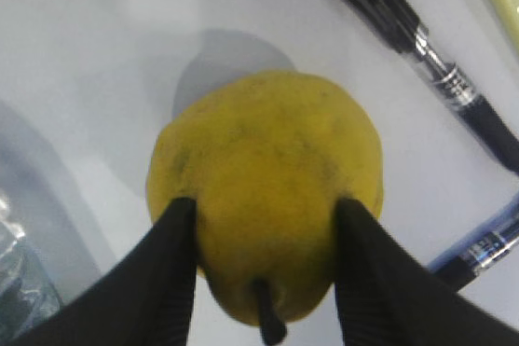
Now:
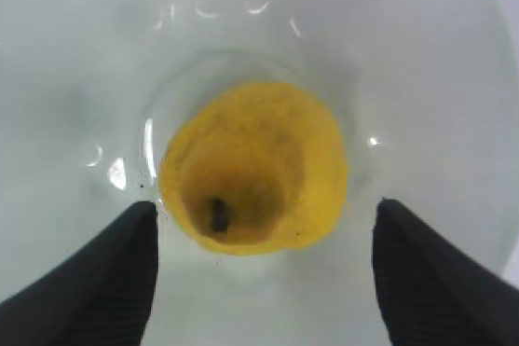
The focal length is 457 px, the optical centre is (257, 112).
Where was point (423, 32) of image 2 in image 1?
out of view
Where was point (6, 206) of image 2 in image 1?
out of view
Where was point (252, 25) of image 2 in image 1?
out of view
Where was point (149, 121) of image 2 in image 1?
out of view
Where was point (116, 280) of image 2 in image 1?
on the gripper
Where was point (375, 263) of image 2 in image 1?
on the gripper
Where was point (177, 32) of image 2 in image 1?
out of view
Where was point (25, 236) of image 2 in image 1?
out of view
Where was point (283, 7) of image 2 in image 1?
out of view
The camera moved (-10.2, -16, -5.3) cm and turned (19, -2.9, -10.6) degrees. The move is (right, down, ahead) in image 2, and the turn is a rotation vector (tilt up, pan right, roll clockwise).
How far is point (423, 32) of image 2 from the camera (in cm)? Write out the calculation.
In image 1: out of view, so can't triangulate
Depth ≈ 20.8 cm
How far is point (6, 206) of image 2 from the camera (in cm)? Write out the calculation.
In image 1: out of view, so can't triangulate
Depth ≈ 19.7 cm
